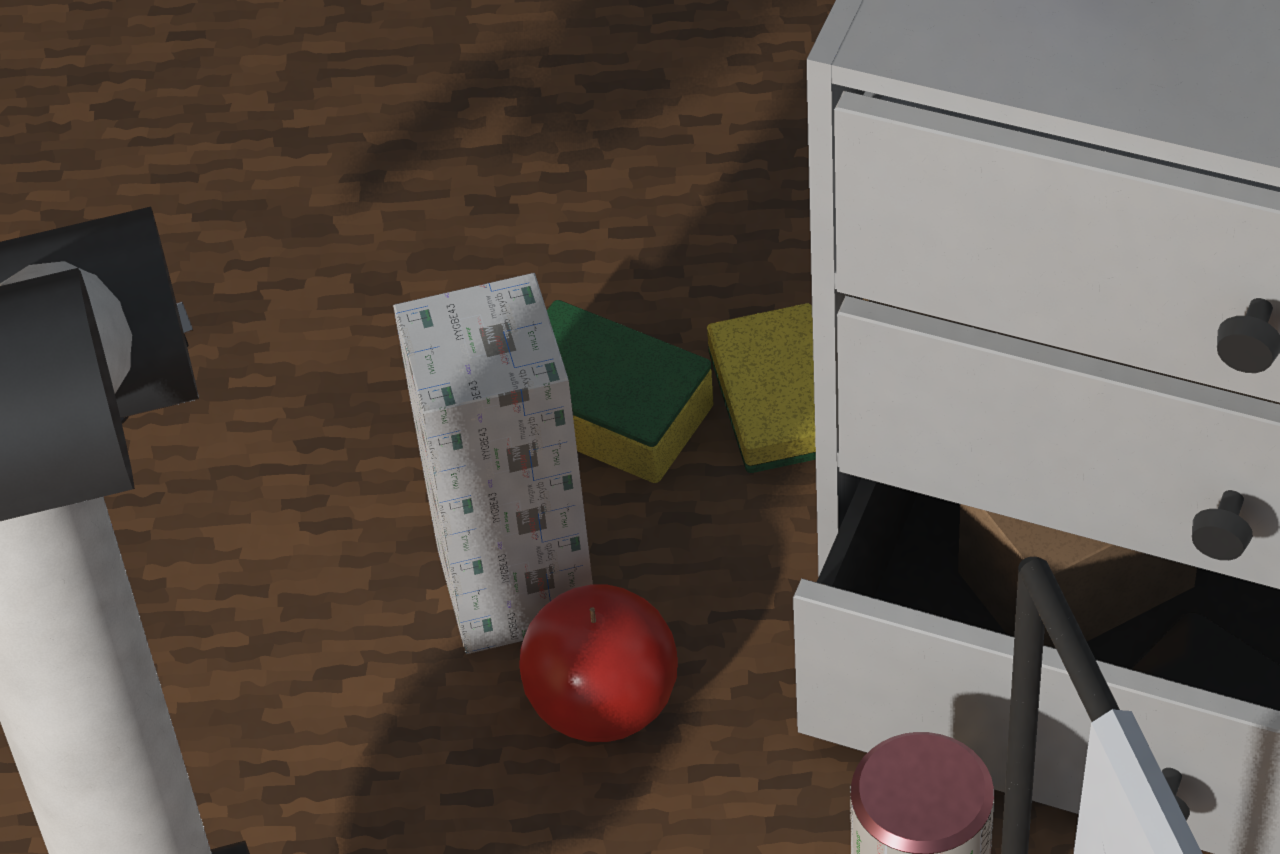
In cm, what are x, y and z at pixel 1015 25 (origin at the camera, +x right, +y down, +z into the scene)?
(16.1, -17.2, 133.9)

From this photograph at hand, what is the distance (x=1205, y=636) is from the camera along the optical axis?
160.3cm

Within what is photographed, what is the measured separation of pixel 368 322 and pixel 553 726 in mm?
322

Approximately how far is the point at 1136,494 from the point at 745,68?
54.8 centimetres

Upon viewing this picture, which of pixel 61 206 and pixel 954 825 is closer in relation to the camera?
pixel 954 825

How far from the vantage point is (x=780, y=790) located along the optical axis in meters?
1.586

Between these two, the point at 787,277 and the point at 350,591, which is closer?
the point at 350,591

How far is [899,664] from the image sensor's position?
4.957 feet

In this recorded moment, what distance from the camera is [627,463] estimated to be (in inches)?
67.39

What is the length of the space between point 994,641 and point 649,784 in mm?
216

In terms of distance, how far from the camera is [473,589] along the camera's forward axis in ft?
5.275

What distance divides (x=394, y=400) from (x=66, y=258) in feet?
1.667

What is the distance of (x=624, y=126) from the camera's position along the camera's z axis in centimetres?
188.8

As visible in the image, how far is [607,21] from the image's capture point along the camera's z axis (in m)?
1.946

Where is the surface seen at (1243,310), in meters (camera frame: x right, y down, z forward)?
(0.258, -0.050, 1.333)

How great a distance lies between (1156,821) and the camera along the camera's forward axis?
1.031 meters

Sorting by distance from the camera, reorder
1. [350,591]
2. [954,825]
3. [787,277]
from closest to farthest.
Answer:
[954,825] → [350,591] → [787,277]
